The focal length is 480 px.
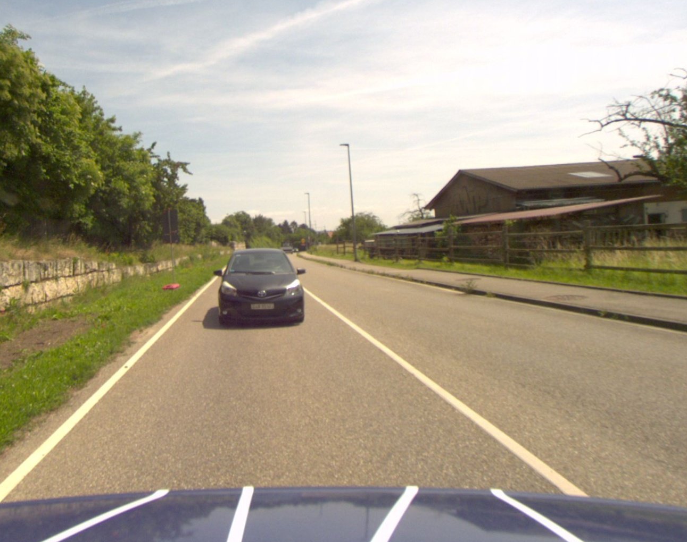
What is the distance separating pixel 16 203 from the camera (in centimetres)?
1141

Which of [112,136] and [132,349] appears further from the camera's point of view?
[112,136]

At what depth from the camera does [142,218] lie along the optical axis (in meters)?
22.9

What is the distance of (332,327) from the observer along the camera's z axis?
983 cm

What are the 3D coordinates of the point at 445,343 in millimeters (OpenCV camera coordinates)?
(1470, 1120, 8155)

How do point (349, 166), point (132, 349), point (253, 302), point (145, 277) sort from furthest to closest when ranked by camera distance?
point (349, 166) > point (145, 277) > point (253, 302) > point (132, 349)

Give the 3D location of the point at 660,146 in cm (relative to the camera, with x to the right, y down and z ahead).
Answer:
(1290, -534, 2333)

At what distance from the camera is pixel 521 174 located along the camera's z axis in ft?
128

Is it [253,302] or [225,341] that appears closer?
[225,341]

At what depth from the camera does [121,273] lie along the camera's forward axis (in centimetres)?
1744

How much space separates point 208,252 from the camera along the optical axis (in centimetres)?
4847

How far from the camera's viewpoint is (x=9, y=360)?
693cm

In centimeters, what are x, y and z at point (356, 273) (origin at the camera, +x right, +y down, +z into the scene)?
(36, 13, 2496)

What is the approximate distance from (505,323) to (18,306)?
31.2 ft

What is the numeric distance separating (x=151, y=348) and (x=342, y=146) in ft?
91.6

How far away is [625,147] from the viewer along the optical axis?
935 inches

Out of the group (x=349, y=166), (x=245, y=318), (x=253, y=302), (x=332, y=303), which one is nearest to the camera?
(x=253, y=302)

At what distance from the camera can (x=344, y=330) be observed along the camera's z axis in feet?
30.8

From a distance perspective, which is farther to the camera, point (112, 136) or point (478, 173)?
point (478, 173)

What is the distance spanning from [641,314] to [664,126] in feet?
57.7

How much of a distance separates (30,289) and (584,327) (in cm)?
1141

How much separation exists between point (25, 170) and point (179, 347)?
9.13 metres

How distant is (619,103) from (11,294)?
83.0ft
